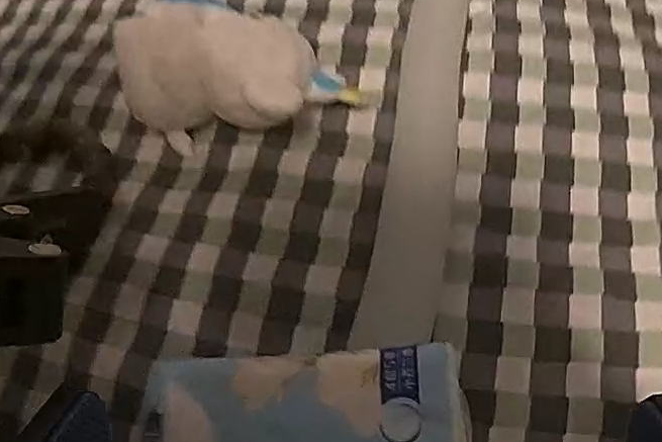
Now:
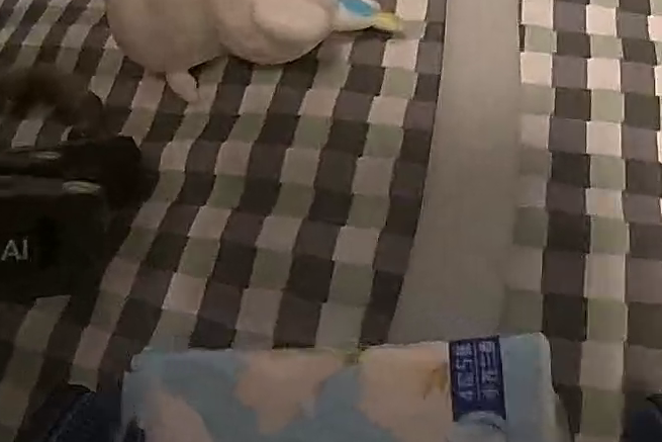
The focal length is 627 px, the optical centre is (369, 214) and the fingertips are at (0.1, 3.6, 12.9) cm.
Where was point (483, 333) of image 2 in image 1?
[407, 343]
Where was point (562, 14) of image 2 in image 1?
[497, 86]
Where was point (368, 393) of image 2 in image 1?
[321, 385]
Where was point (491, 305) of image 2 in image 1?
[425, 327]
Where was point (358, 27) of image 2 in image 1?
[326, 100]
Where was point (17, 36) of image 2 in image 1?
[35, 92]
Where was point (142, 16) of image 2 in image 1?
[150, 91]
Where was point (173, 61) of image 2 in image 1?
[173, 123]
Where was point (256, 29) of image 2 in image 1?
[244, 104]
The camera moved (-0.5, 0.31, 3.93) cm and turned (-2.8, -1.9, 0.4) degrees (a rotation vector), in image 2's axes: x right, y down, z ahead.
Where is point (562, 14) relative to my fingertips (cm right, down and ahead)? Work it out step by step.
Match in image 1: (497, 86)
Lens distortion: too large to triangulate
Depth ~ 17.0 cm
Right of the camera ~ 5.6 cm
Down from the camera ~ -5.8 cm
From the fingertips = (right, down, depth) - fingertips = (5.6, -5.8, 17.0) - (0.1, 3.6, 12.9) = (5.5, -9.4, 4.1) cm
Between the fingers? no
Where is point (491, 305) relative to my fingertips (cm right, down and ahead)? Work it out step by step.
Match in image 1: (425, 327)
Lens distortion: small
Corrected for the turn = (425, 327) rotated by (2.8, 1.9, -0.4) degrees = (446, 295)
Disparity in x = 446 - 491 = -45 px
Pixels from centre = 446 - 369 = 77 px
Depth = (focal length * move right - pixels from centre * move ahead) / disparity = (627 * (-0.5) - 77 * 3.93) / (-45) = (-313.5 - 302.61) / (-45) = -616.11 / (-45) = 13.7 cm
Right of the camera = (x - centre x) * depth / focal length = (491 - 369) * 13.7 / 627 = 2.7 cm
Down from the camera = (y - centre y) * depth / focal length = (305 - 214) * 13.7 / 627 = 2.0 cm
From the fingertips = (right, down, depth) - fingertips = (2.7, 2.0, 13.7) - (0.1, 3.6, 12.9) = (2.6, -1.6, 0.8) cm
Between the fingers? maybe
